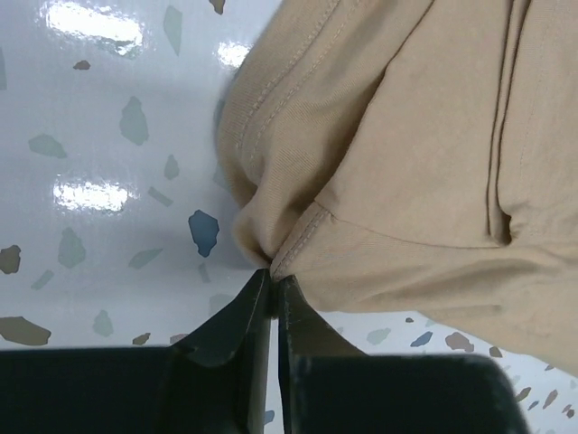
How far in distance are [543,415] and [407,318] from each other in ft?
0.680

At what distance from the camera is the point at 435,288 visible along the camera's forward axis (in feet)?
0.636

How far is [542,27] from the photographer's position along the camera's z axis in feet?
0.527

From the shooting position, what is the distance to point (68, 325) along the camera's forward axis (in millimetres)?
150

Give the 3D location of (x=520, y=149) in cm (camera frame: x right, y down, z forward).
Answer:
(11.7, -3.6, 18.1)

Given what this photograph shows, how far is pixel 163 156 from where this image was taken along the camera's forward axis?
0.451 feet

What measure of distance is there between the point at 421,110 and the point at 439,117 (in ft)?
0.035

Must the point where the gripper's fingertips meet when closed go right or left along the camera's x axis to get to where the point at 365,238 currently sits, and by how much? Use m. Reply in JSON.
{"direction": "right", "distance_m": 0.042}

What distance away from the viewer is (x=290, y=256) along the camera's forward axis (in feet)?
0.484

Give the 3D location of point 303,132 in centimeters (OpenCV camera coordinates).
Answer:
(0.4, -3.5, 14.2)

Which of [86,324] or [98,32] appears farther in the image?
[86,324]

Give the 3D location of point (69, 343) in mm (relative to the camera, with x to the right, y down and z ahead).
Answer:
(-99, 54, 152)

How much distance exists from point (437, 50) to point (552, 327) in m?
0.218

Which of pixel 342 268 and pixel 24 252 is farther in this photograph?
pixel 342 268

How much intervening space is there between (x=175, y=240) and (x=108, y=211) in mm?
28

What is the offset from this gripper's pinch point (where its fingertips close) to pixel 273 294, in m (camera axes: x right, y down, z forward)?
(0.001, 0.001, -0.027)

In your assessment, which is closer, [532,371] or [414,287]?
[414,287]

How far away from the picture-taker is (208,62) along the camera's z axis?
0.130 metres

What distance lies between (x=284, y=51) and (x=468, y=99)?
9.1 centimetres

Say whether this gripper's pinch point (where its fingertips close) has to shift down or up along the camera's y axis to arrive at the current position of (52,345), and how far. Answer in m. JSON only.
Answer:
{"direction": "down", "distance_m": 0.030}

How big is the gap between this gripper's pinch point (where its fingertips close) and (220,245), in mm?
30

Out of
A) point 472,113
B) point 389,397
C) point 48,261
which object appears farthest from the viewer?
point 472,113

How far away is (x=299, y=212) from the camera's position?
15.3 cm

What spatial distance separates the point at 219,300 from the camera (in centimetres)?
16.8

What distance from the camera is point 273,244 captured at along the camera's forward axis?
0.148 m

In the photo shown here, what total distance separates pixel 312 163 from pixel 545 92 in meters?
0.126

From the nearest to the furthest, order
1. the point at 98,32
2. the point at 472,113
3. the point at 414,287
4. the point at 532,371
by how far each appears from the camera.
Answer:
1. the point at 98,32
2. the point at 472,113
3. the point at 414,287
4. the point at 532,371
